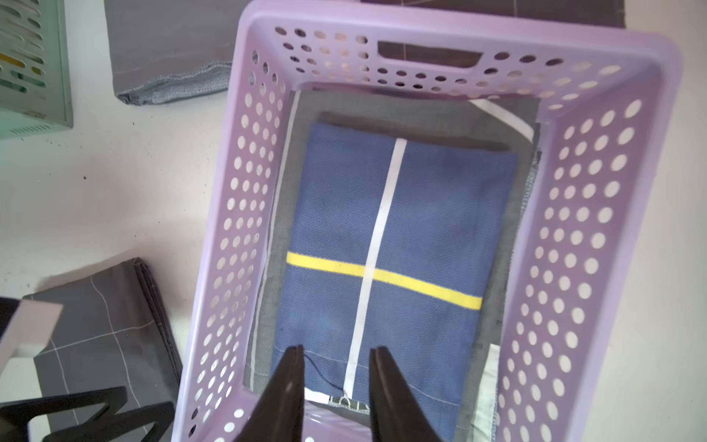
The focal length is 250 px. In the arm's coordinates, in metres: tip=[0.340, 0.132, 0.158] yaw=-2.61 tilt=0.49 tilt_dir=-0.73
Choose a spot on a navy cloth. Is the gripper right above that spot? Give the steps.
Navy cloth: at (453, 188)
Going straight down, the gripper lands at: (366, 291)
Offset right in the picture: about 0.061 m
Offset up in the picture: about 0.073 m
Picture right, in the arm's axes = (cos(yaw), sin(yaw)) = (cos(-2.61), sin(-2.61)) = (-0.862, -0.507)
Picture up, in the arm's axes = (-sin(yaw), cos(yaw)) = (0.507, -0.862)
Move = offset right * picture right + offset up * picture up = 0.061 * (-0.862, -0.507) + 0.073 * (0.507, -0.862) = (-0.016, -0.094) m
Target = tip + move = (0.340, 0.132) + (-0.016, -0.094) = (0.324, 0.038) m
Length of the move = sqrt((-0.016)^2 + (-0.094)^2) = 0.095 m
Lined up (within 0.02 m)? 0.095 >= 0.02, so no
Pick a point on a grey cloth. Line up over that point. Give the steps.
Grey cloth: at (111, 346)
Going straight down, the gripper lands at: (366, 291)
Offset right in the picture: about -0.296 m
Offset up in the picture: about -0.085 m
Picture right, in the arm's axes = (cos(yaw), sin(yaw)) = (cos(-2.61), sin(-2.61)) = (-0.862, -0.507)
Picture up, in the arm's axes = (-sin(yaw), cos(yaw)) = (0.507, -0.862)
Move = offset right * picture right + offset up * picture up = -0.296 * (-0.862, -0.507) + (-0.085) * (0.507, -0.862) = (0.212, 0.223) m
Target = tip + move = (0.340, 0.132) + (0.212, 0.223) = (0.552, 0.355) m
Length of the move = sqrt(0.212^2 + 0.223^2) = 0.308 m
Lined up before the move (within 0.02 m)? 0.308 >= 0.02, so no
